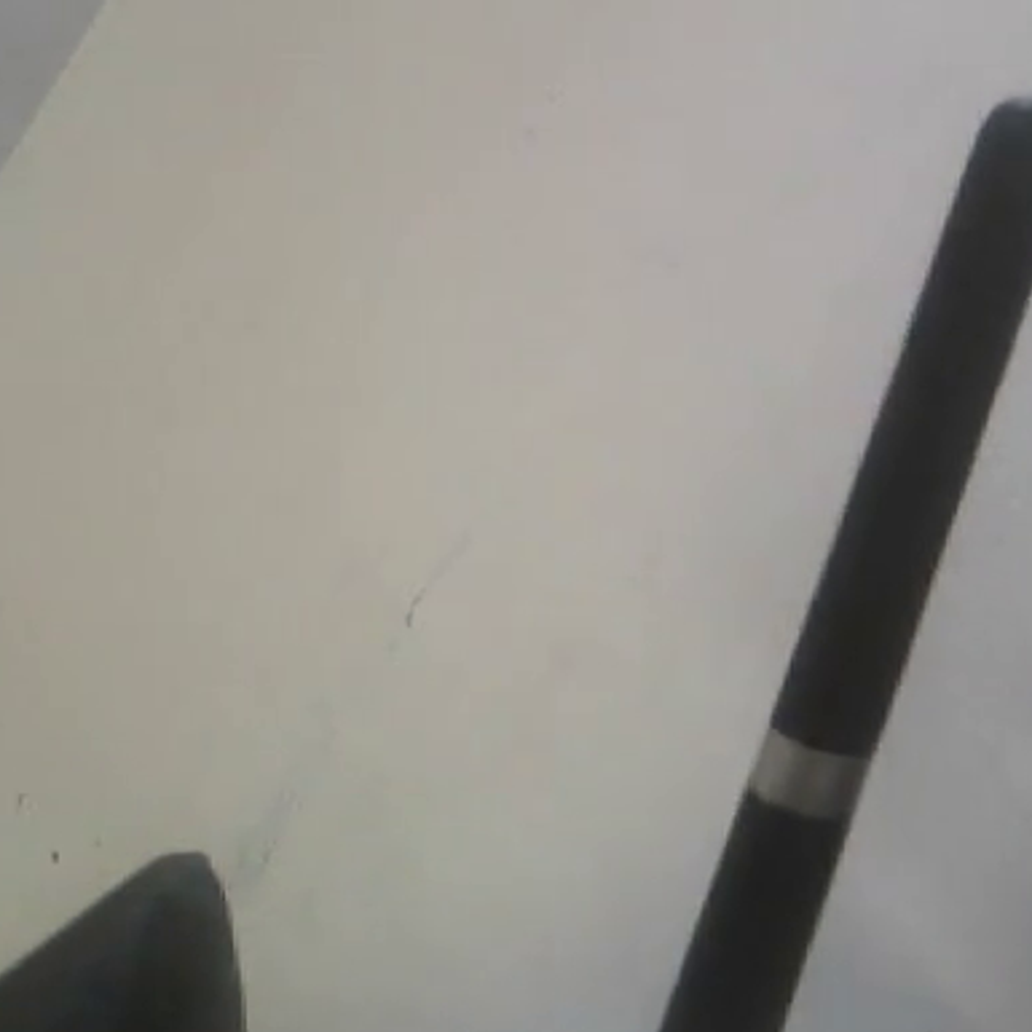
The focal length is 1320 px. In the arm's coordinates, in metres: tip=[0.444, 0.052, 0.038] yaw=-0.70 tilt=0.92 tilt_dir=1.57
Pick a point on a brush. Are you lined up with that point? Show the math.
Brush: at (883, 564)
Going straight down, the gripper lands at: (877, 968)
Offset right in the image ≈ 0.025 m
Offset up in the image ≈ 0.032 m
Image right, in the arm's axes = (cos(yaw), sin(yaw)) = (cos(-0.70), sin(-0.70)) = (0.765, -0.644)
Image up, in the arm's axes = (-sin(yaw), cos(yaw)) = (0.644, 0.765)
Move = offset right * image right + offset up * image up = 0.025 * (0.765, -0.644) + 0.032 * (0.644, 0.765) = (0.040, 0.008) m
New position = tip + move = (0.444, 0.052) + (0.040, 0.008) = (0.484, 0.060) m
Length of the move = sqrt(0.040^2 + 0.008^2) = 0.041 m
Lined up (within 0.02 m)? 0.041 >= 0.02, so no
